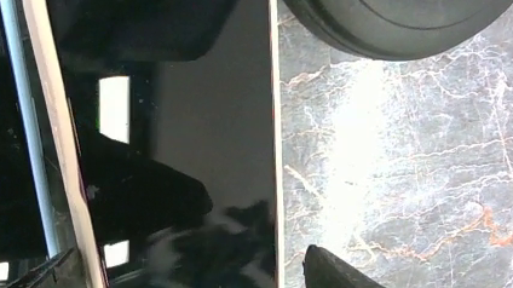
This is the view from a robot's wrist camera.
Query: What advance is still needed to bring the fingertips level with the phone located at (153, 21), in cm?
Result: 4.5 cm
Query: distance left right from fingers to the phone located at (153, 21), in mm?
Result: 12 mm left
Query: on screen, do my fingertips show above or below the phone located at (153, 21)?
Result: below
